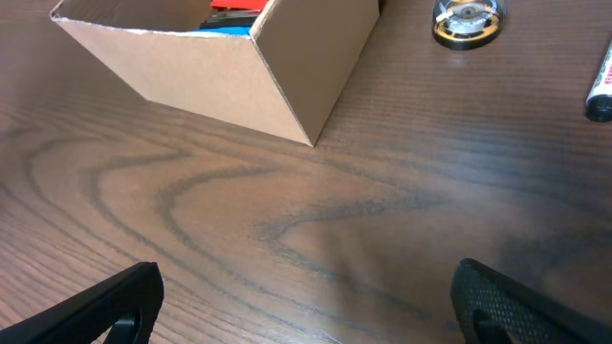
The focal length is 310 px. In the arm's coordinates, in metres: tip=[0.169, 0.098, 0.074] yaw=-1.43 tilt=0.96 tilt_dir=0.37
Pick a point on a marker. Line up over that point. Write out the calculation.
Marker: pixel (600, 96)
Spot straight below the gripper: (353, 308)
Offset right in the picture ≈ 0.142 m
Offset up in the picture ≈ 0.100 m
Picture right, in the arm's axes = (cos(yaw), sin(yaw)) = (cos(-1.43), sin(-1.43)) = (0.140, -0.990)
Picture up, in the arm's axes = (-sin(yaw), cos(yaw)) = (0.990, 0.140)
Move = offset right * picture right + offset up * picture up = 0.142 * (0.140, -0.990) + 0.100 * (0.990, 0.140) = (0.119, -0.127) m
Target = tip + move = (0.169, 0.098) + (0.119, -0.127) = (0.288, -0.029) m
Distance to move = sqrt(0.119^2 + (-0.127)^2) = 0.174 m
Lined up already (within 0.02 m)? 0.174 >= 0.02, so no
